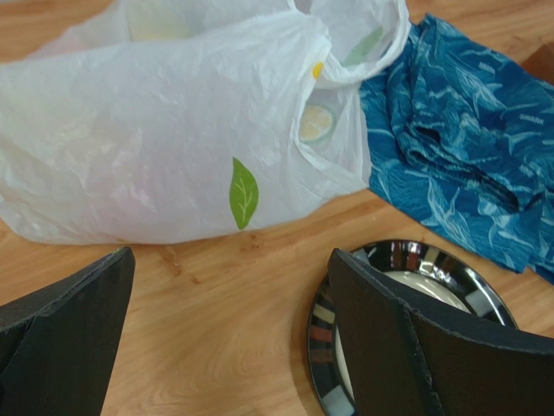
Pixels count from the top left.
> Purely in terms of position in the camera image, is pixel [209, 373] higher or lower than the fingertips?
lower
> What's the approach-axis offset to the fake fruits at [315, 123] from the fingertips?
approximately 0.207 m
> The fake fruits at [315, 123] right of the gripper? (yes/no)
yes
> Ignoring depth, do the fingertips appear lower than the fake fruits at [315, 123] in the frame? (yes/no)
yes
